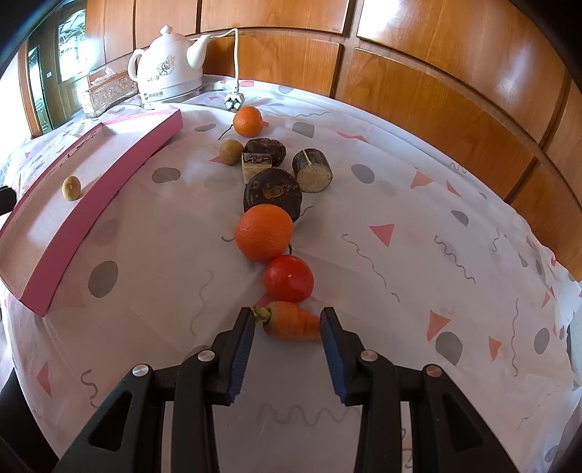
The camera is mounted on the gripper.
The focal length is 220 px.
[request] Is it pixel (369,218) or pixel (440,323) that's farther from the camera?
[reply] Pixel (369,218)
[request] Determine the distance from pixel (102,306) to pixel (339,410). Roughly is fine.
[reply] 0.17 m
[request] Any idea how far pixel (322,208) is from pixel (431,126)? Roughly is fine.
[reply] 0.28 m
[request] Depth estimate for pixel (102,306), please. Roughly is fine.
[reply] 0.11 m
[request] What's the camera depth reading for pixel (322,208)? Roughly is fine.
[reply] 0.20 m
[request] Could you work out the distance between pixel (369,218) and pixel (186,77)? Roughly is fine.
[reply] 0.45 m
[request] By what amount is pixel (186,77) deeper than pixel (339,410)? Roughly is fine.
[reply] 0.21 m
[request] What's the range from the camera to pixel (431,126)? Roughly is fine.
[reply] 0.27 m
